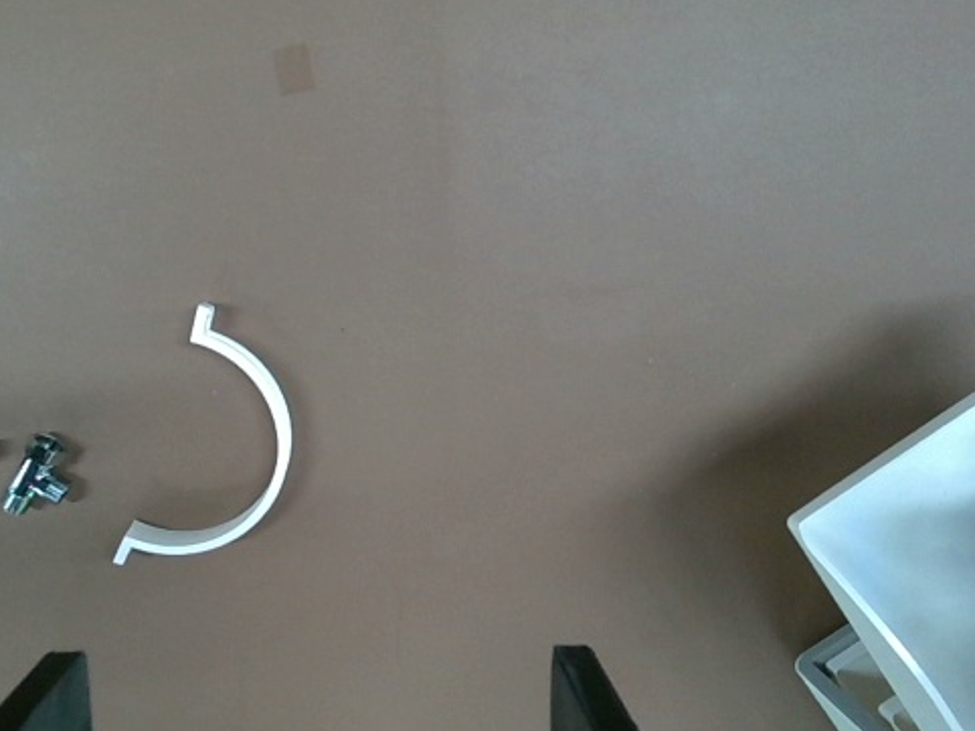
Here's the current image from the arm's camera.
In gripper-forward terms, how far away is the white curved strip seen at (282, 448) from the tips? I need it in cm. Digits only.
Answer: 39
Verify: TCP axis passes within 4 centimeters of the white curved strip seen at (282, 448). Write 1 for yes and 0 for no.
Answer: 0
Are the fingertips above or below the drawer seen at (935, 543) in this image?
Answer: below
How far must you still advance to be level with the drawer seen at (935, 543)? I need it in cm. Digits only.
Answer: 27
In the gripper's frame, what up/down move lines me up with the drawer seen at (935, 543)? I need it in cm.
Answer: 6 down
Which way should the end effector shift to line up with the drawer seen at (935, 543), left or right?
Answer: right
